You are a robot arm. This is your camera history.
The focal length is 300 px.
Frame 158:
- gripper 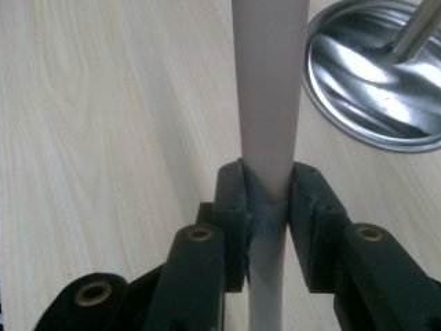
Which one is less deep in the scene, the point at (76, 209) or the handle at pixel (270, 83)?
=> The handle at pixel (270, 83), it seems.
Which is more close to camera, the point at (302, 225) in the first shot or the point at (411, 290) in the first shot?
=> The point at (411, 290) in the first shot is nearer the lens.
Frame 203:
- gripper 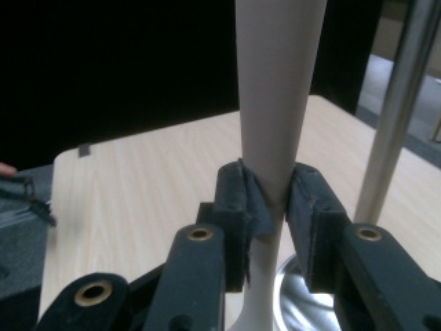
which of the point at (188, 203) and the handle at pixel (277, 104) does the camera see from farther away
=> Farther: the point at (188, 203)
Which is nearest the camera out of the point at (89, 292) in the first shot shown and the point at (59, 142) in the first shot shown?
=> It looks like the point at (89, 292) in the first shot shown is nearer.
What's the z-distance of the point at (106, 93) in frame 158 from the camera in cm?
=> It's roughly 22.0 centimetres from the lens.
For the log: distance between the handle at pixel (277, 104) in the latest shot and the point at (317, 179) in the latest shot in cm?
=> ~3.0 centimetres
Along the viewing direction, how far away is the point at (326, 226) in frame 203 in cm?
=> Depth: 7.4 centimetres.
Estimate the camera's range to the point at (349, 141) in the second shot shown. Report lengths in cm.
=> Estimated at 56.2 centimetres.
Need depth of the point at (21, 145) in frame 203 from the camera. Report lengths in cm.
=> The point at (21, 145) in frame 203 sits about 106.9 centimetres away.
